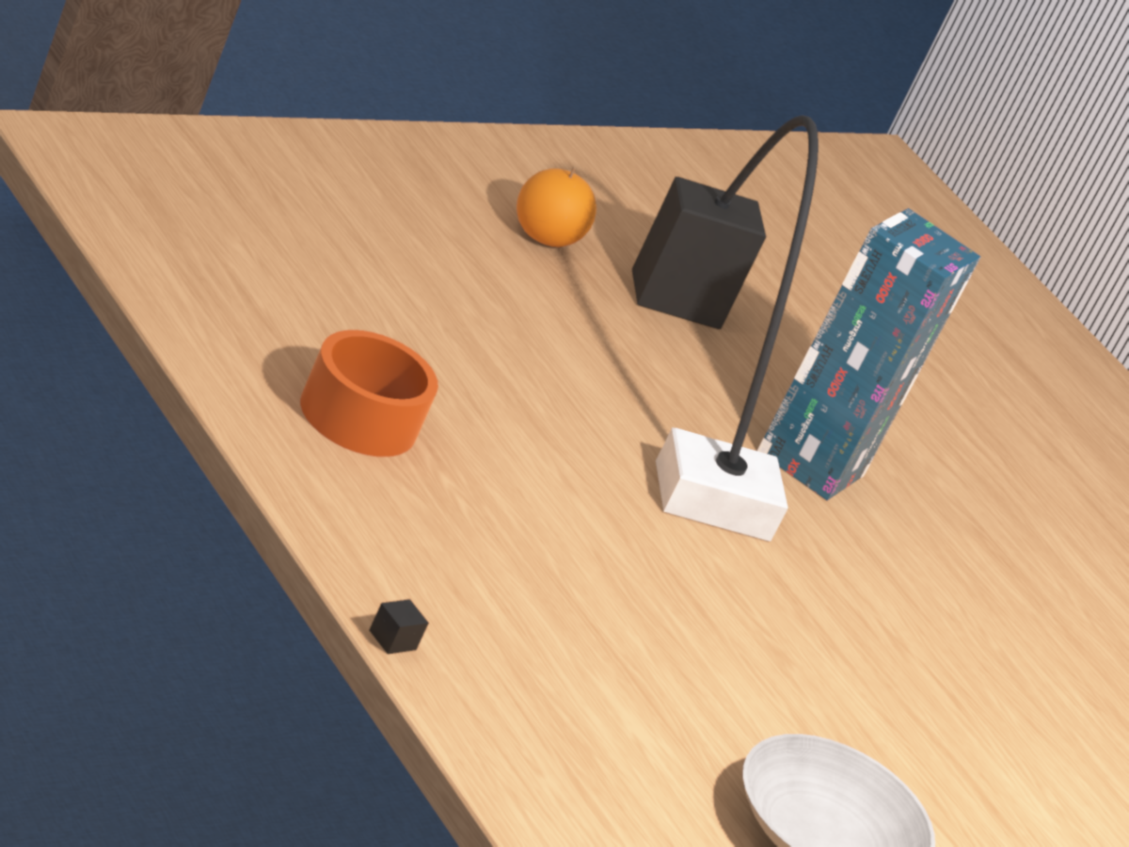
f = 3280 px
Which object lies further away from the lens, the cube located at x=398, y=626 or the point at x=1095, y=596?
the point at x=1095, y=596
Determine whether the box located at x=868, y=352 is located at a distance greater than 3.6 m from the camera. Return a boolean.
false
How far is the point at x=415, y=356 from me, looking through this camera (metres)?
2.46 m
